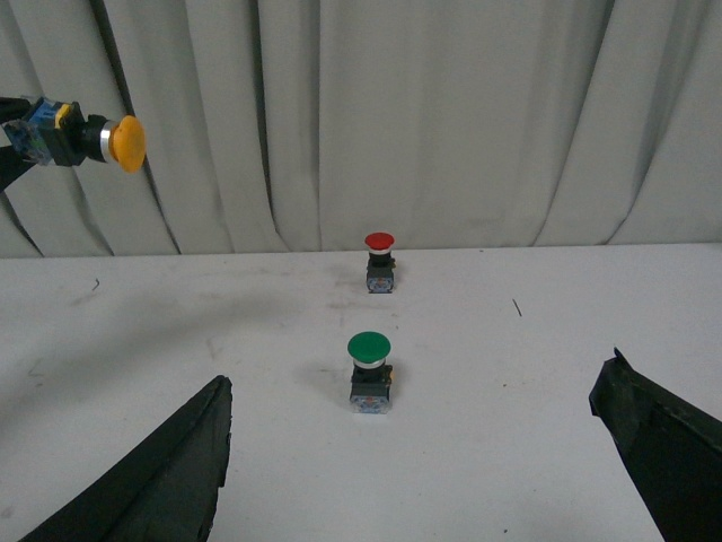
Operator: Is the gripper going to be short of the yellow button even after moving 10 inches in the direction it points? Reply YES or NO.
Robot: NO
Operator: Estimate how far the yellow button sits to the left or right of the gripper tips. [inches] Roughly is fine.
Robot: 7 inches to the left
